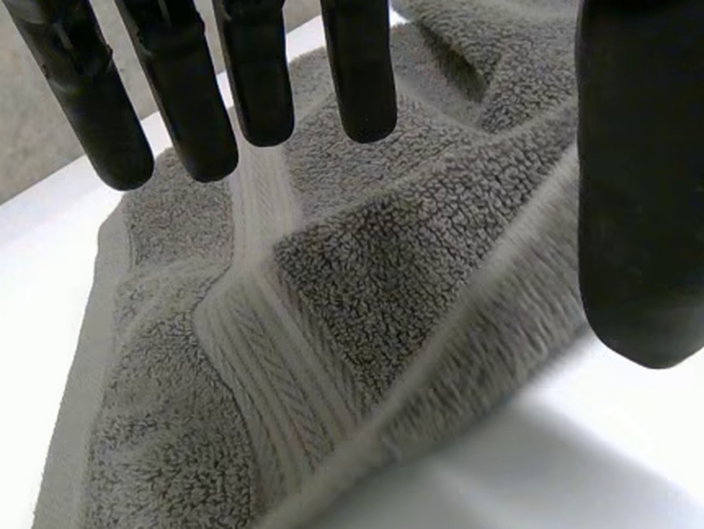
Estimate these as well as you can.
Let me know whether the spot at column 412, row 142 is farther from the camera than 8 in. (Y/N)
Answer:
Y
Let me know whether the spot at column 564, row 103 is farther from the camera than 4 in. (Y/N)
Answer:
Y
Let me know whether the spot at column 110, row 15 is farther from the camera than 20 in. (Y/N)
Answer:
Y
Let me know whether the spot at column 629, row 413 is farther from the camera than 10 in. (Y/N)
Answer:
N
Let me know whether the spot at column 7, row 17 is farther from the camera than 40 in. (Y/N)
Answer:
N
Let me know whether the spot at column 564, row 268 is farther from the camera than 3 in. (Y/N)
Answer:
Y
